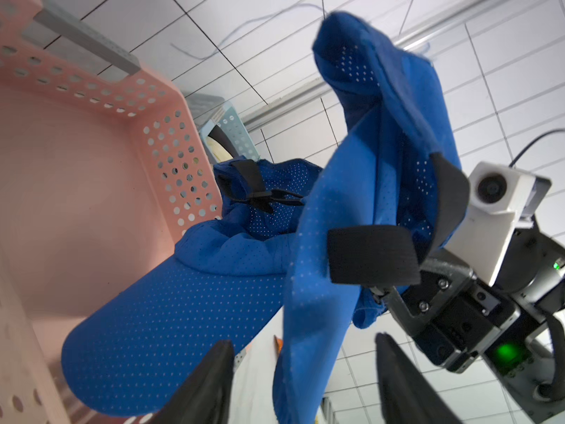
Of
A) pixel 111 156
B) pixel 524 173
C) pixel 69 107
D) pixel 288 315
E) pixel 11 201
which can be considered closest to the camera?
pixel 288 315

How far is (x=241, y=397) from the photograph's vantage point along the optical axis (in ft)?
1.115

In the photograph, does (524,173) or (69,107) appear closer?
(524,173)

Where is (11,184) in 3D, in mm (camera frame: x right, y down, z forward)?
(-192, -18, 179)

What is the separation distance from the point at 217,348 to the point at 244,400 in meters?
0.333

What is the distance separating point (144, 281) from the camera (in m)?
0.185

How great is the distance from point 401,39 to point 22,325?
2.149 feet

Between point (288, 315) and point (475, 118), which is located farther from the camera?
point (475, 118)

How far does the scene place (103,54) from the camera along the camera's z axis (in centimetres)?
20.7

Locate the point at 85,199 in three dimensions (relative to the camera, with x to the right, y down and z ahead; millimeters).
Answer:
(-180, -11, 227)

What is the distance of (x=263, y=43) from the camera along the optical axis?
0.371 metres

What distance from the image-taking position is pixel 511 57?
0.472m

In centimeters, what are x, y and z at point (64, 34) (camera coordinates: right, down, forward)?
(-15.7, -11.9, 18.0)

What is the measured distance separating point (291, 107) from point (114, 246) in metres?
0.462

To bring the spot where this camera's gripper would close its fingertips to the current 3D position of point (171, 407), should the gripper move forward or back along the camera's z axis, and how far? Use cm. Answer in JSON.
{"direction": "back", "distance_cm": 3.2}

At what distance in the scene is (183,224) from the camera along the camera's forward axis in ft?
1.036

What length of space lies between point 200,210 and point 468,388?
0.741 m

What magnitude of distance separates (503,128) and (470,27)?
0.693 feet

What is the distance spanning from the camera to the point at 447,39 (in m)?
0.496

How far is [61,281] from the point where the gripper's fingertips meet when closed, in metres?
0.192

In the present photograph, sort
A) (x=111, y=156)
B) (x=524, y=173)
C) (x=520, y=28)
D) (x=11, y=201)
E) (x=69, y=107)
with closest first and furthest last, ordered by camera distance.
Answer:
(x=524, y=173) → (x=11, y=201) → (x=69, y=107) → (x=111, y=156) → (x=520, y=28)

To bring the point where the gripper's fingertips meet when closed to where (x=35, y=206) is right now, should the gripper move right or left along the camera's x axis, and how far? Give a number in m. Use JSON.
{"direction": "left", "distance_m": 0.189}

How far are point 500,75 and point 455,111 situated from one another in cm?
10.4

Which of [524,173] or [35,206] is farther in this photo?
[35,206]

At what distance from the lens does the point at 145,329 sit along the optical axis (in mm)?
157

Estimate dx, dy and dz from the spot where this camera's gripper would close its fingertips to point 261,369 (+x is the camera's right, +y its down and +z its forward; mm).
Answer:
(-39, 203, 316)

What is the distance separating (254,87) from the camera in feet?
1.564
